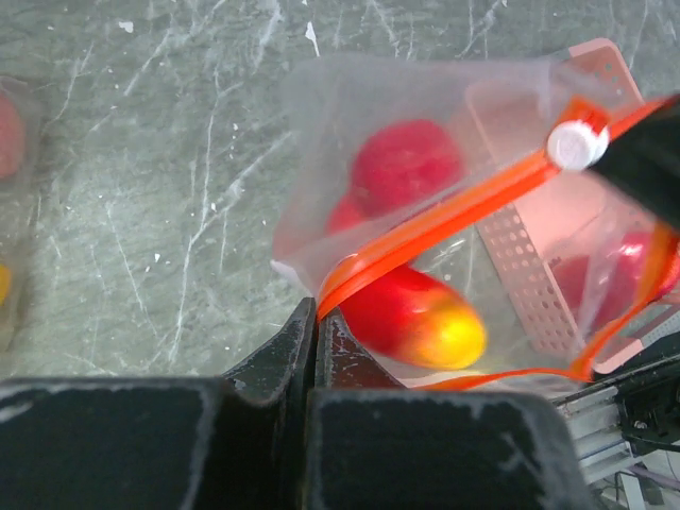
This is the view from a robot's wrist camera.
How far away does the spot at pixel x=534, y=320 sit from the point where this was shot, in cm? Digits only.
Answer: 43.1
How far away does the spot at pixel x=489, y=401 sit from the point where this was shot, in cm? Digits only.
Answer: 3.4
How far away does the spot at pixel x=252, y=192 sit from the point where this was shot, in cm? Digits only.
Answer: 39.8
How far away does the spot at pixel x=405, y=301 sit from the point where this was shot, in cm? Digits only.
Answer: 25.0
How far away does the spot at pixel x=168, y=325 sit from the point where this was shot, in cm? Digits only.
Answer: 36.3
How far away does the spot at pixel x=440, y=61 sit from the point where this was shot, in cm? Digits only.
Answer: 47.7
